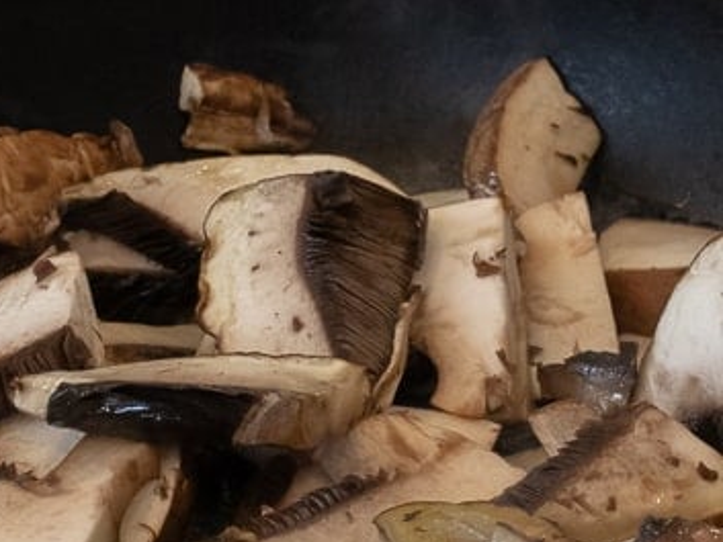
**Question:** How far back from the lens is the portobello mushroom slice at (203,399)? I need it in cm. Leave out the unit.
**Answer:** 55.6

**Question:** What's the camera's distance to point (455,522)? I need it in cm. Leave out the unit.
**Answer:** 54.2

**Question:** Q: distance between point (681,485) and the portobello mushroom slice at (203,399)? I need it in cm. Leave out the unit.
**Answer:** 8.6

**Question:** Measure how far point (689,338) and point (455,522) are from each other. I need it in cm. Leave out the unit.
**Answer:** 7.7

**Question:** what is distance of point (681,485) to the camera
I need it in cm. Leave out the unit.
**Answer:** 56.0

